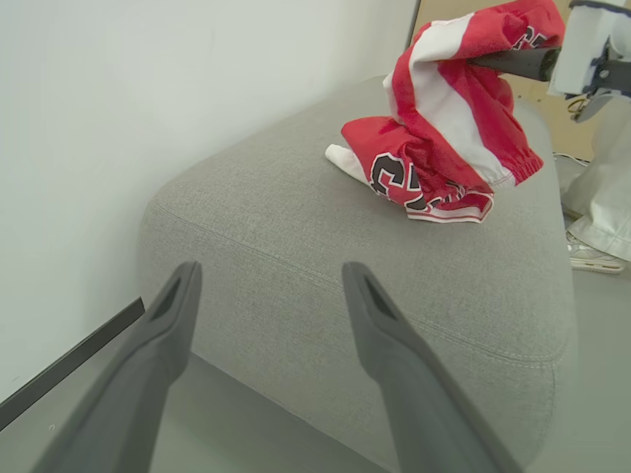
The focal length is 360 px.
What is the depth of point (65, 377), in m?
0.592
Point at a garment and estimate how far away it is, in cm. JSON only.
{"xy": [443, 152], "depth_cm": 33.0}
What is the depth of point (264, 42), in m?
0.720
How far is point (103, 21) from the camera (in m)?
0.433
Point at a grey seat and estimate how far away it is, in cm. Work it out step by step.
Pixel: (265, 214)
Edges: (142, 287), (569, 265)
Apparent size = sqrt((569 - 142)^2 + (287 - 265)^2) = 428 px
True size: about 52.7 cm
Distance from the camera = focal length * true size / apparent size = 360 * 52.7 / 428 = 44.3 cm
